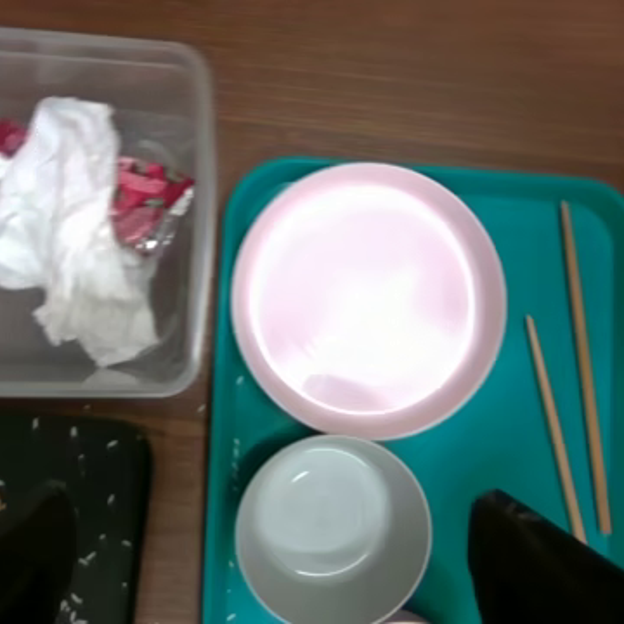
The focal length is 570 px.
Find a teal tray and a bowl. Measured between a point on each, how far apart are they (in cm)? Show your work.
Teal tray: pixel (484, 451), depth ≈ 39.8 cm
Bowl: pixel (333, 520), depth ≈ 37.8 cm
Difference across the image ≈ 11.7 cm
Depth difference = 39.8 - 37.8 = 2.0 cm
Distance = sqrt(difference across the image^2 + depth difference^2) = sqrt(11.7^2 + 2.0^2) = 11.9 cm
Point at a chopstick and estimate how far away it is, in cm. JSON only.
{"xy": [534, 337], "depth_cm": 40.5}
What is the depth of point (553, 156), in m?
0.420
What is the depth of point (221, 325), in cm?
38.2
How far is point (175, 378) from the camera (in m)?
0.375
